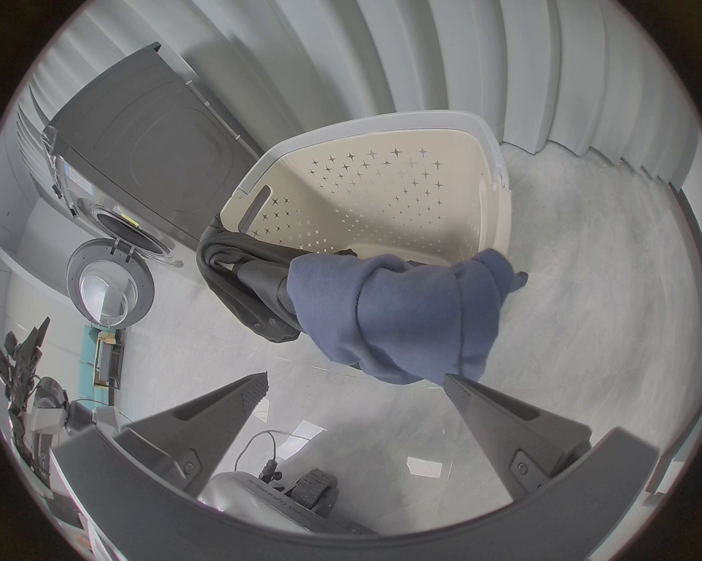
Could you estimate how far pixel <357, 232> is from the camera? Measure in mm. Tell me briefly.
The camera sees pixel <357, 232> at a depth of 511mm.
How far from pixel <354, 236> is the blue garment at <395, 314>? Measure in mm. Tell me briefly.
The straight-line distance between the blue garment at <395, 314> and pixel <354, 236> is 459mm.
How far does pixel <288, 118> lie from the point of view of this shot? Measure in mm. Tell me briefly.
From the lens, pixel <288, 118> is about 560mm away.
What's the distance to the blue garment at <395, 314> from the camera position? Measure in mm. Tell me briefly.
Seen from the camera, the blue garment at <395, 314> lies at a depth of 98mm.
